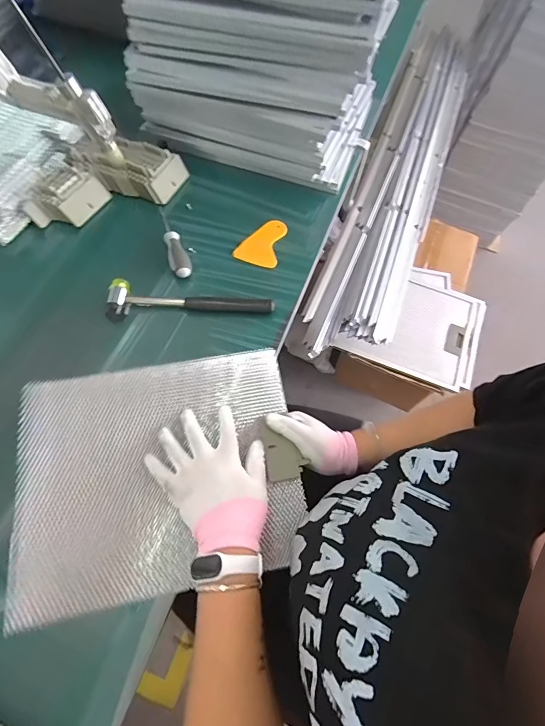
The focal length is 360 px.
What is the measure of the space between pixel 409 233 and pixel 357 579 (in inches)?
33.74

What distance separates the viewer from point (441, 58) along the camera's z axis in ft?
3.66

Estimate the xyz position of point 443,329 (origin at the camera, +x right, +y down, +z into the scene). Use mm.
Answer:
(431, -85, 920)

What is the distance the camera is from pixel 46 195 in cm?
57.8

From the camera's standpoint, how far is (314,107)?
54.9cm

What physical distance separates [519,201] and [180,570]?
161.8 cm

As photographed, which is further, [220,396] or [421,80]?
[421,80]

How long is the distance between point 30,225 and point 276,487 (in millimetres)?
590

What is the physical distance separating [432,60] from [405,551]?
141.4cm

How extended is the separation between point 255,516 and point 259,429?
114 mm

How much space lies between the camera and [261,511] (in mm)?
399

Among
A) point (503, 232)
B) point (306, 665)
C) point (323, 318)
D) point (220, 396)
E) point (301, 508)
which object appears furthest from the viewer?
point (503, 232)

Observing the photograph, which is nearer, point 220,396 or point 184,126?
point 220,396

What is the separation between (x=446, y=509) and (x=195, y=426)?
296 millimetres

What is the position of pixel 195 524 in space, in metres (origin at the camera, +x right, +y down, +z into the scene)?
(-0.086, 0.180, 0.407)

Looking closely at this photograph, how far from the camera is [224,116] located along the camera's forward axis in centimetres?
59.6

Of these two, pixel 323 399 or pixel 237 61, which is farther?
pixel 323 399

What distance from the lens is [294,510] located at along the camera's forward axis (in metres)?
0.45

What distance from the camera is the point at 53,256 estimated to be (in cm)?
67.2

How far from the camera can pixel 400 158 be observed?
3.055ft

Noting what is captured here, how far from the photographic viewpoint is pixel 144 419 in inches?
18.91

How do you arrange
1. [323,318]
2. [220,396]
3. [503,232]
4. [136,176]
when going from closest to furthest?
[220,396] → [136,176] → [323,318] → [503,232]

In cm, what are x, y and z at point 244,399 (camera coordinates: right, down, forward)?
(-3.8, 5.1, 50.4)
